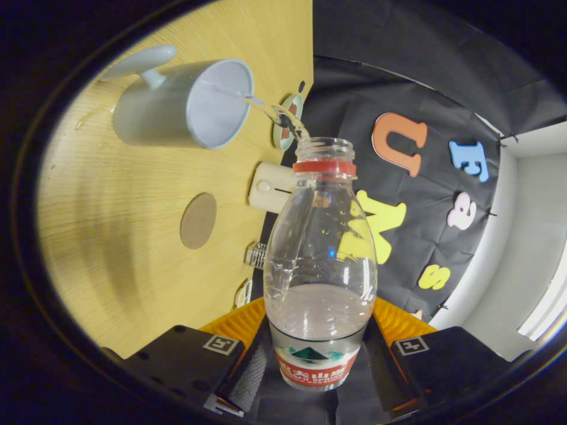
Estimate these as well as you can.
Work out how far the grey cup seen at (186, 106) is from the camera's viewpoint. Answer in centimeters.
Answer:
9.5 centimeters
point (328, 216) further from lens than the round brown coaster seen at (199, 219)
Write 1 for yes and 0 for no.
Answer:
0
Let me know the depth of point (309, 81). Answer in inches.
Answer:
23.4 inches
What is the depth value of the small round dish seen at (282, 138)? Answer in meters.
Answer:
0.551 meters
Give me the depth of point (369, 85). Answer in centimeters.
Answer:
66.1 centimeters
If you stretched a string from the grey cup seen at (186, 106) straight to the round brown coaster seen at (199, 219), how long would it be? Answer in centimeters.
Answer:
26.7 centimeters
